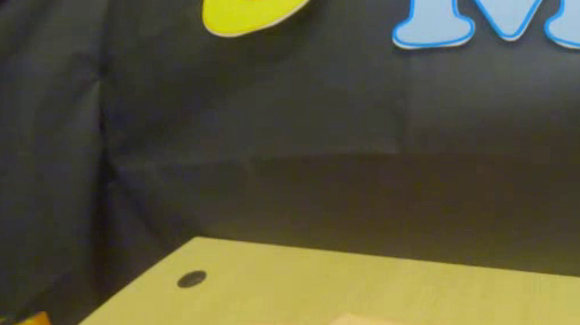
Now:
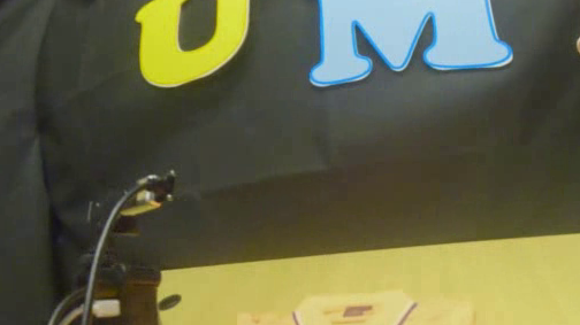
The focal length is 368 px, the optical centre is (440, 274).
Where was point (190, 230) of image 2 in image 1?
[234, 199]
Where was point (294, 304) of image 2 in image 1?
[320, 323]
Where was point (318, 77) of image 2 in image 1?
[403, 37]
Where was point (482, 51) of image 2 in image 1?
out of view
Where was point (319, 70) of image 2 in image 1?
[405, 28]
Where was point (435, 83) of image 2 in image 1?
[557, 63]
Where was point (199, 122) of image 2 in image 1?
[258, 78]
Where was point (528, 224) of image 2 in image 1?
out of view
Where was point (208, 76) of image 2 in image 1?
[274, 26]
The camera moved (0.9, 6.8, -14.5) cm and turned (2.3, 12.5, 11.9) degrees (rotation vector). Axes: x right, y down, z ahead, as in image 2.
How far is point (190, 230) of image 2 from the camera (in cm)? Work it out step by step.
Same point in image 1: (234, 199)
Lens distortion: too large to triangulate
Estimated depth ≈ 63.3 cm
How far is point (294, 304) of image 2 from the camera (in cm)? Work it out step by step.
Same point in image 1: (320, 323)
Lens distortion: too large to triangulate
Estimated depth ≈ 52.3 cm
